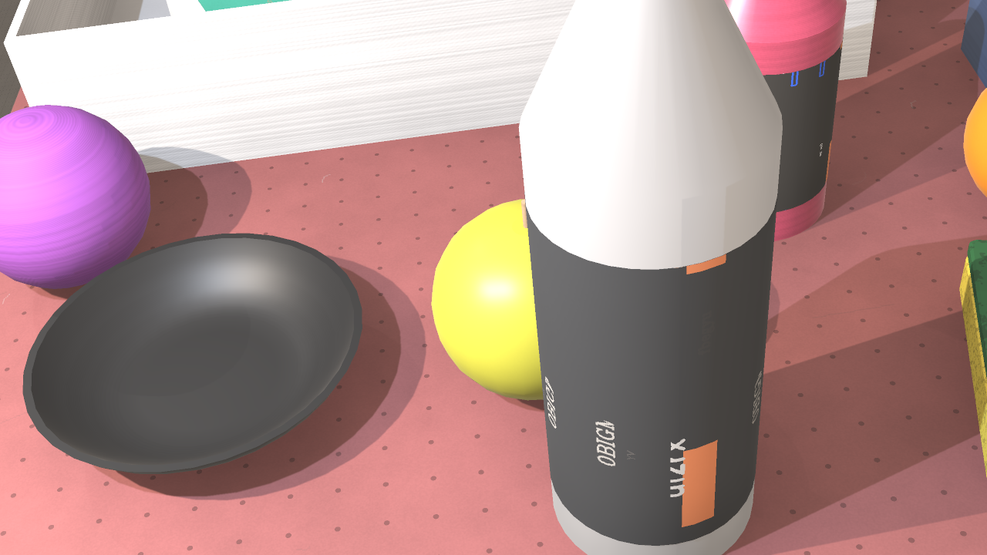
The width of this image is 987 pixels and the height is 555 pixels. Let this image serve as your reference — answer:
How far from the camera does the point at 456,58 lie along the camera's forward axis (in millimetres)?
542

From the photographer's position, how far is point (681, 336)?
30.7cm

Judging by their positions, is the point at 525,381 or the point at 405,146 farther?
the point at 405,146

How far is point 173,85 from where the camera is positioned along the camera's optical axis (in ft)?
1.758

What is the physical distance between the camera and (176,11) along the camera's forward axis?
0.623m

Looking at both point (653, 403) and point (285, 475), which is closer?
point (653, 403)

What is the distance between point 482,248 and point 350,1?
0.169m

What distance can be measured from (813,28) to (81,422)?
0.294 metres

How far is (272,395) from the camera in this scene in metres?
0.442

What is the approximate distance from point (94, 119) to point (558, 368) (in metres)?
0.245

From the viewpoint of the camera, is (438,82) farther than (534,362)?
Yes

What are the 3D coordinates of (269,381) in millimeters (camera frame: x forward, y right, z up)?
(448, -83, -38)

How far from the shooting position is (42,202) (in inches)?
17.92

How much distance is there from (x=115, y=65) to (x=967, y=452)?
37.5 cm

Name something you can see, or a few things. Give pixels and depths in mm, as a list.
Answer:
- bowl (193,353): 463 mm

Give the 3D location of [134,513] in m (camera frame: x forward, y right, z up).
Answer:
(0.411, -0.122, -0.080)

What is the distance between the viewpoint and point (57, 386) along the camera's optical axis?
43.9cm

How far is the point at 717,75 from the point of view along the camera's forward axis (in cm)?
27.5
